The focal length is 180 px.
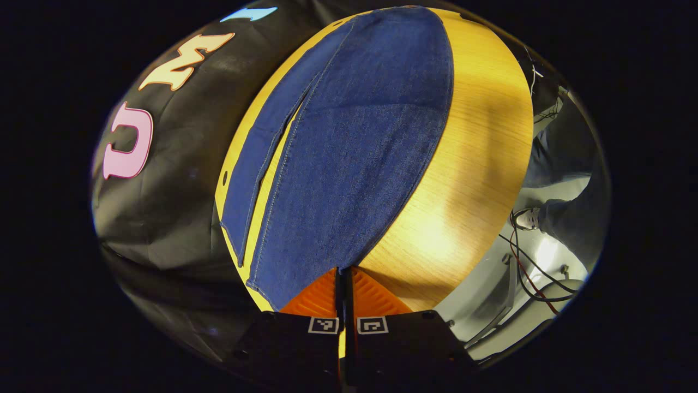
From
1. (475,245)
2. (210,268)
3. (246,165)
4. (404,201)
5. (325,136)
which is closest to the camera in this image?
(475,245)

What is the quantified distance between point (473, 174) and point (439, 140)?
0.04 meters

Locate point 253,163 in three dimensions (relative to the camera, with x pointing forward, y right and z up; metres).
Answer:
(0.316, -0.196, 0.086)

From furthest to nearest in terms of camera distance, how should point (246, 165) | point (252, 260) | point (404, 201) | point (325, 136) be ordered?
point (246, 165)
point (252, 260)
point (325, 136)
point (404, 201)

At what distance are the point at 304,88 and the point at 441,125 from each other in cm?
26.4

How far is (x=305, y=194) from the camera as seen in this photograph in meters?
0.19

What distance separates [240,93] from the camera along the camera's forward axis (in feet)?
1.50

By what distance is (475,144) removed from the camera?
93 millimetres

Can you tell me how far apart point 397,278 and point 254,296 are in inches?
12.52

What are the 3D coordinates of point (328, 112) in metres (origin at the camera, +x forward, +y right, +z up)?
(0.191, -0.025, 0.123)

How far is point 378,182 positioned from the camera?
13.8cm

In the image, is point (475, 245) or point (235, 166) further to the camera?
point (235, 166)

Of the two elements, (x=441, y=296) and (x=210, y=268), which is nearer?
(x=441, y=296)

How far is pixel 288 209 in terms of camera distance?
0.21 m

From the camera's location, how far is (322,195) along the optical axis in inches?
6.90

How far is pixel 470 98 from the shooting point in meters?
0.09

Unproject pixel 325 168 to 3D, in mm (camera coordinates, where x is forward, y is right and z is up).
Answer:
(178, -24, 37)

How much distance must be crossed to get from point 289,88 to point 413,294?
434 millimetres

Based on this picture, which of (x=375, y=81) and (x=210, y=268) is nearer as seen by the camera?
(x=375, y=81)

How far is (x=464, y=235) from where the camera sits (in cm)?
9.3

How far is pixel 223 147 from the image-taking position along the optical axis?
0.55 meters

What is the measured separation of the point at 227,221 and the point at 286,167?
327 millimetres

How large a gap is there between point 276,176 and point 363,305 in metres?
0.23
